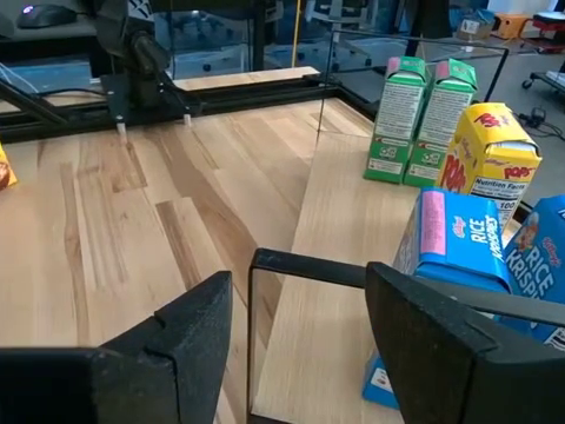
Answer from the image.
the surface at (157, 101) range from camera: 62 cm
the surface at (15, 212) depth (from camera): 43 cm
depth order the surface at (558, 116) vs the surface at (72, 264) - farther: the surface at (558, 116)
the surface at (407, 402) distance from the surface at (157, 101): 63 cm
